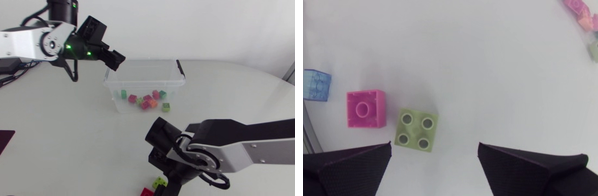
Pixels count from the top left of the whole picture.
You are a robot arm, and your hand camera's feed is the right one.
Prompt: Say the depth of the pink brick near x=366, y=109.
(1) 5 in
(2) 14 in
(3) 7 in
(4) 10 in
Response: 1

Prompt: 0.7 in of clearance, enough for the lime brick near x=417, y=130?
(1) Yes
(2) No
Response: 2

